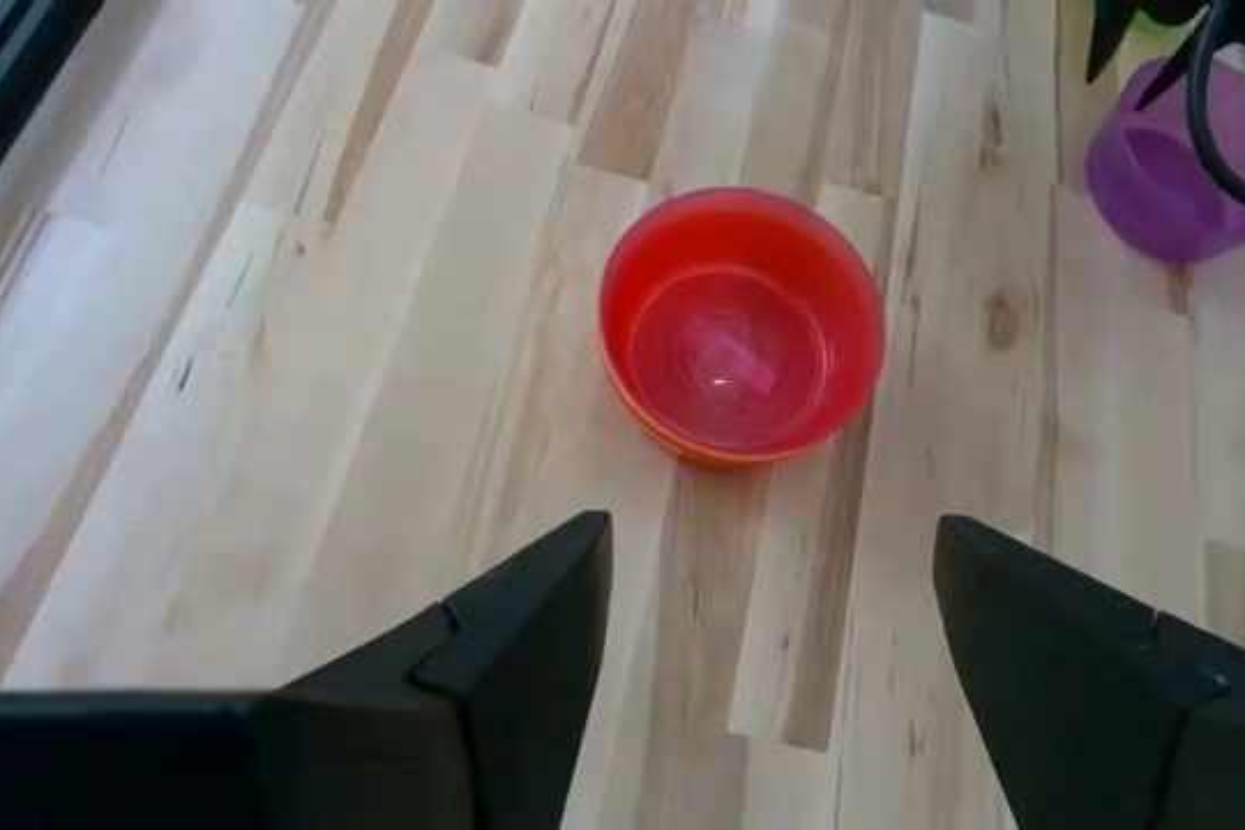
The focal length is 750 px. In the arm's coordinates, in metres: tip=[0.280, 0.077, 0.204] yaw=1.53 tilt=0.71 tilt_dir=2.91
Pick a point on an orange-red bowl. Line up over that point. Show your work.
Orange-red bowl: at (743, 323)
Going straight down, the gripper lands at: (660, 641)
Gap right in the picture ≈ 0.034 m
Gap up in the picture ≈ 0.145 m
Picture right, in the arm's axes = (cos(yaw), sin(yaw)) = (cos(1.53), sin(1.53)) = (0.041, 0.999)
Picture up, in the arm's axes = (-sin(yaw), cos(yaw)) = (-0.999, 0.041)
Move = gap right × picture right + gap up × picture up = 0.034 × (0.041, 0.999) + 0.145 × (-0.999, 0.041) = (-0.143, 0.040) m
Target = tip + move = (0.280, 0.077) + (-0.143, 0.040) = (0.137, 0.117) m
Distance to move = √((-0.143)² + 0.040²) = 0.148 m
Lined up before the move (within 0.02 m)? 0.148 ≥ 0.02, so no
